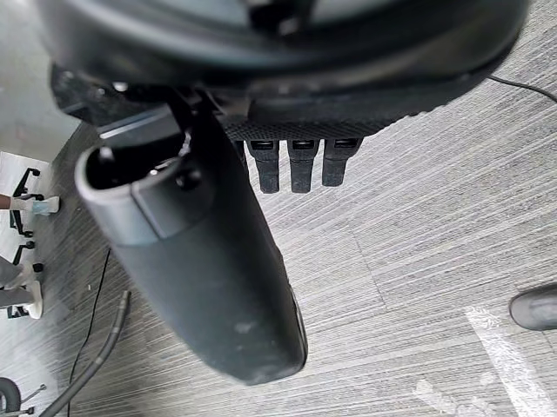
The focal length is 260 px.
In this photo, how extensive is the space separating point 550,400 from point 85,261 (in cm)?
181.8

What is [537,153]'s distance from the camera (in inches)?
18.47

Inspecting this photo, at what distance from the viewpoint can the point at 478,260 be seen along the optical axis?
0.507 meters

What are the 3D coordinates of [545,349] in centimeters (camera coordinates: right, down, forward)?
(45.4, 23.9, 43.7)

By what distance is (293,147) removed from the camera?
132 millimetres

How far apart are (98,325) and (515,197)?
63.96 inches

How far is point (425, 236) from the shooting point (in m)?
0.561

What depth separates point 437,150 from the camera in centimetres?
56.5

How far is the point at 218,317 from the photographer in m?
0.060

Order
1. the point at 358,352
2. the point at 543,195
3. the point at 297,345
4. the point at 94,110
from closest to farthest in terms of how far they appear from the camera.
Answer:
the point at 94,110
the point at 297,345
the point at 543,195
the point at 358,352

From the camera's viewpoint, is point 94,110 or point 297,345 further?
point 297,345

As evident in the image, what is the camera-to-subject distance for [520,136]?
0.486 metres

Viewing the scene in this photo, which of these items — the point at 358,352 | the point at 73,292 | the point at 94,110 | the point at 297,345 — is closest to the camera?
the point at 94,110

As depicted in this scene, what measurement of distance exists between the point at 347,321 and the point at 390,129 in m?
0.472

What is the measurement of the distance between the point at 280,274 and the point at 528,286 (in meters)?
0.599

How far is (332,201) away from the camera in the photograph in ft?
2.265

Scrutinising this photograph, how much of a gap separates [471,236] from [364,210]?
8.63 inches

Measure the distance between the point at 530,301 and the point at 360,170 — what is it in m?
0.408

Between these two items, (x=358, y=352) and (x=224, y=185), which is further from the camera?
(x=358, y=352)

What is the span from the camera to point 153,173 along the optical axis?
4.6cm

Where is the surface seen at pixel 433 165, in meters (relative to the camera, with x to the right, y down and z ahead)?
(0.327, -0.099, 0.567)

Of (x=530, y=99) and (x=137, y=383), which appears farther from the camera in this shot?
(x=137, y=383)

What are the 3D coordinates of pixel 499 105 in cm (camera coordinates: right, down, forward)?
(42.6, -20.7, 50.9)
